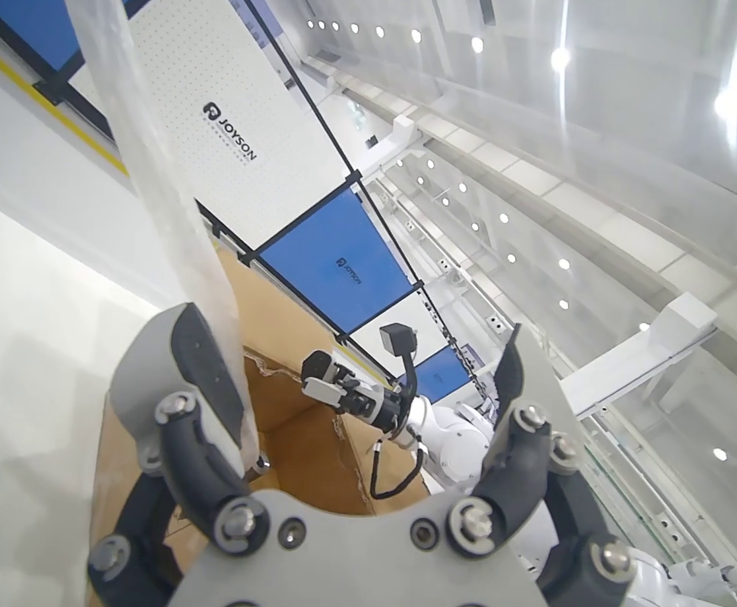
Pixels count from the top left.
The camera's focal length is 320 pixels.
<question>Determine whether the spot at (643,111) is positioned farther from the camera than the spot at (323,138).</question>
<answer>Yes</answer>
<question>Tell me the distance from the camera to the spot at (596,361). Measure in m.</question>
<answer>Estimated at 6.13 m.</answer>
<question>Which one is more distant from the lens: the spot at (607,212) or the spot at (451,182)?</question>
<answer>The spot at (451,182) is further away.</answer>
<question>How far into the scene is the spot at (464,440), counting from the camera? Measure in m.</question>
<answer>About 0.45 m from the camera.</answer>
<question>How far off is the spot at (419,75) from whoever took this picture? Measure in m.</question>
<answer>Close to 8.84 m.</answer>
